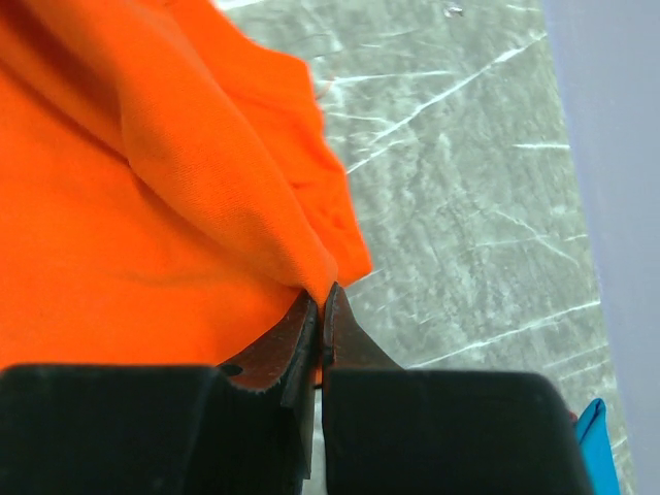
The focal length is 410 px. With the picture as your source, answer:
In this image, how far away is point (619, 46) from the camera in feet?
0.935

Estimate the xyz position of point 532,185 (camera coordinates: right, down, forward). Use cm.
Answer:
(15.6, -4.8, 32.4)

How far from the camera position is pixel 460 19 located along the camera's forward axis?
28.0 cm

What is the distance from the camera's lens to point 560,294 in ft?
1.148

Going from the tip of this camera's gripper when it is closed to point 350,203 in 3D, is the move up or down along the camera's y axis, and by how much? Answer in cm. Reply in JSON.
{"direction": "up", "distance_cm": 4.3}

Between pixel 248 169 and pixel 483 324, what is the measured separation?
0.236m

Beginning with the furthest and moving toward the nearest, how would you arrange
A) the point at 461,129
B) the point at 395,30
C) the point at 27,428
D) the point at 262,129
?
the point at 461,129 → the point at 395,30 → the point at 262,129 → the point at 27,428

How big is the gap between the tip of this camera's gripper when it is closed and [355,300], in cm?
11.4

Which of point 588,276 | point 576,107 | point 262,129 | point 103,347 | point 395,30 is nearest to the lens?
point 103,347

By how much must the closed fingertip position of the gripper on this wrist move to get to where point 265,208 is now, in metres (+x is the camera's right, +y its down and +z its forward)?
(-0.021, -0.032, 0.000)

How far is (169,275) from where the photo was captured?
0.188 meters

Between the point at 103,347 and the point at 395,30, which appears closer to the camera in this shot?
the point at 103,347

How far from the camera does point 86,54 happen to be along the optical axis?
0.148m

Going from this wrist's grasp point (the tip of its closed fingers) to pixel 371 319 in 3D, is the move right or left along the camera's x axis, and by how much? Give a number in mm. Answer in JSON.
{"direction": "right", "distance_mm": 27}

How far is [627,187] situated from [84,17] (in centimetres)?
36.7

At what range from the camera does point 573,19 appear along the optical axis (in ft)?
0.988

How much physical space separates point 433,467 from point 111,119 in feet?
0.601

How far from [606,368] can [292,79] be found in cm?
39.3

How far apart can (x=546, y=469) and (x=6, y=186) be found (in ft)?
0.689

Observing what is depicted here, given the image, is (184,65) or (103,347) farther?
(103,347)

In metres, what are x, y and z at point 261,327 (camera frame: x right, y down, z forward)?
(-0.036, 0.039, 0.192)

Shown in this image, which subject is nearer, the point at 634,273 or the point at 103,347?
the point at 103,347

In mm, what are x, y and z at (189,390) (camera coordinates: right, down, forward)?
(-12, 12, 33)

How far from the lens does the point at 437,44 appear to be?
0.273 metres

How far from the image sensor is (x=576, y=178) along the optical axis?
346mm

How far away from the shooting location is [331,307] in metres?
0.119

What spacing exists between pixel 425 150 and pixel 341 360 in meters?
0.221
